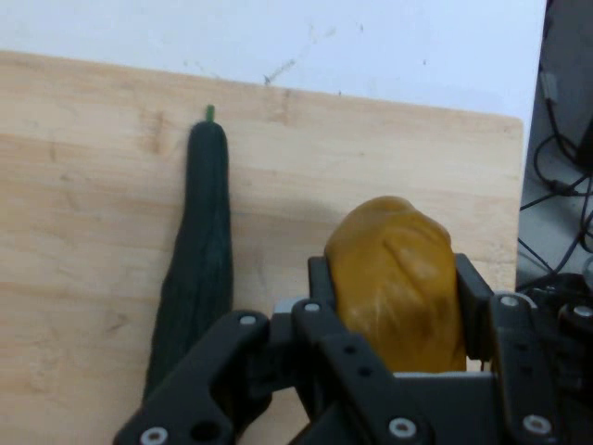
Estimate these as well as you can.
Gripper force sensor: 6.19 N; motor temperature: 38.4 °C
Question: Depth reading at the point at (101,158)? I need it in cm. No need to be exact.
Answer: 29 cm

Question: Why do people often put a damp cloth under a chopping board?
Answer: It helps stop the board from sliding around while they cut.

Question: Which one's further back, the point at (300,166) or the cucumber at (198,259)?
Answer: The point at (300,166)

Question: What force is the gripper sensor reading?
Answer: 6.19 N

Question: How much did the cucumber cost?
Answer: The photo doesn't show a price, so I can't tell what it cost.

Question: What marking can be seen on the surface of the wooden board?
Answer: The board has a wood grain with faint streaks running across it.

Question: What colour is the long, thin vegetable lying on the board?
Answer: Dark green

